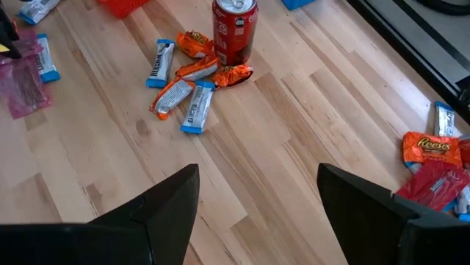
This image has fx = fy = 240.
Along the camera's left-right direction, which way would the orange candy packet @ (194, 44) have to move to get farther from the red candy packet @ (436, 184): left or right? Left
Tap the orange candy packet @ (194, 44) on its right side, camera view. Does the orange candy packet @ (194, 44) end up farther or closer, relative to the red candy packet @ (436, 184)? Farther
